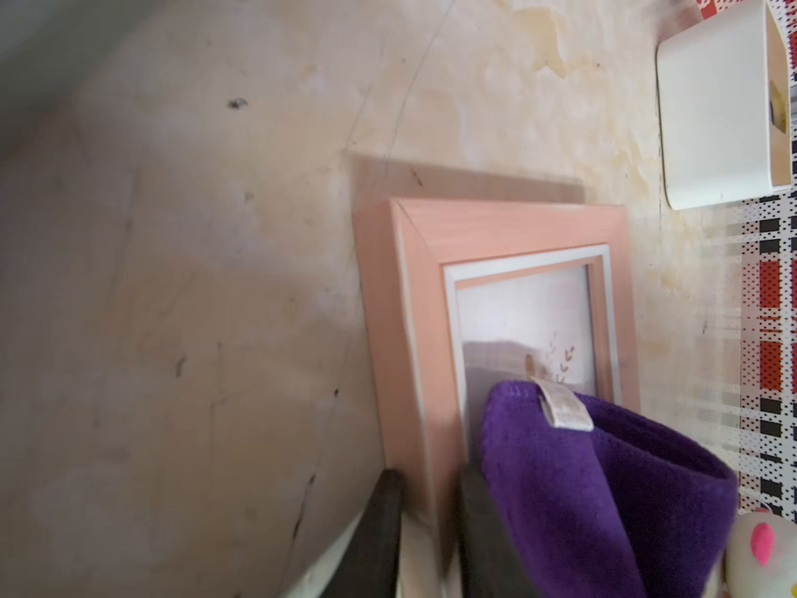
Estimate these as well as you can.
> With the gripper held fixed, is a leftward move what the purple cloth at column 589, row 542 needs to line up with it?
yes
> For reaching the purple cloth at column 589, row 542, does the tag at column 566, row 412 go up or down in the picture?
down
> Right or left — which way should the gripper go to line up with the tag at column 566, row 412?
right
